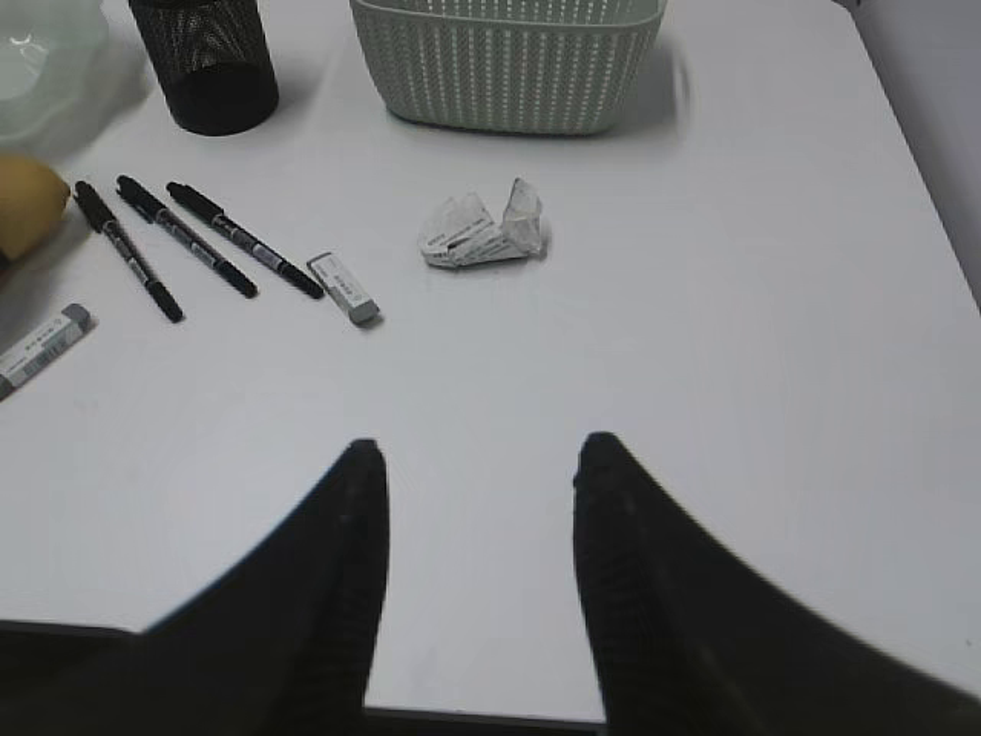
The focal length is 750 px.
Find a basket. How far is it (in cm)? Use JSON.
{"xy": [506, 69], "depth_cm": 46.0}
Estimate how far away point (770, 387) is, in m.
0.39
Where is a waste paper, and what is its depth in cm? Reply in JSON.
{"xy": [483, 230], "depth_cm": 43.0}
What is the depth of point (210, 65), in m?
0.47
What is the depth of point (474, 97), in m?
0.48
